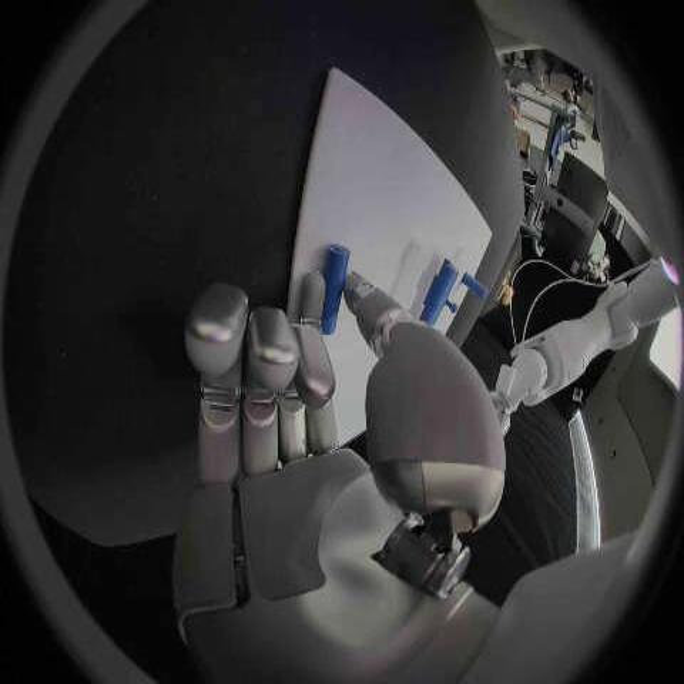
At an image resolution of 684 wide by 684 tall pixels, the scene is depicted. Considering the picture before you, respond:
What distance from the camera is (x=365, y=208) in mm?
115

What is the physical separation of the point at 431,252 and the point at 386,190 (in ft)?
0.316

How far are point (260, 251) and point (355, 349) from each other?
12.5 centimetres

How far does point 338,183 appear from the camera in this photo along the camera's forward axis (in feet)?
0.315

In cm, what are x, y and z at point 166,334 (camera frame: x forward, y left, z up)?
(8.4, 9.8, 0.3)

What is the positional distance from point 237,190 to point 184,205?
0.026m

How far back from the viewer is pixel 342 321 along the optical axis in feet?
0.527

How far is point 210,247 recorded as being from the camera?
7.9 cm

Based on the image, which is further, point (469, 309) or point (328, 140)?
point (469, 309)

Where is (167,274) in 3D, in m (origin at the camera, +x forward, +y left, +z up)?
(0.071, 0.084, 0.027)

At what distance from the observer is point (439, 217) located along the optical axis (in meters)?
0.162

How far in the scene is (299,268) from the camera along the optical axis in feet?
0.370

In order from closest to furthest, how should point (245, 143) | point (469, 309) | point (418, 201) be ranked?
point (245, 143), point (418, 201), point (469, 309)

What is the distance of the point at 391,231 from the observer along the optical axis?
0.456 feet

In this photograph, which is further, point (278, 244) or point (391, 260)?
point (391, 260)

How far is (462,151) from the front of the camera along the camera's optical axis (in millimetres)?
134

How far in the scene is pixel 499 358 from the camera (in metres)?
1.712

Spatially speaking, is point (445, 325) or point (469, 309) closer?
point (445, 325)

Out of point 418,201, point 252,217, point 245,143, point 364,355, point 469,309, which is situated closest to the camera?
point 245,143

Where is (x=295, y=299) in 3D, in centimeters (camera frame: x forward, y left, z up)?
(12.3, 2.7, 2.2)

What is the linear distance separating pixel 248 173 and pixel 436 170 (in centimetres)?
15.2

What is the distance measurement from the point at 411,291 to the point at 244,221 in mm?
175

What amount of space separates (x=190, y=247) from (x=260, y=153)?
49 millimetres
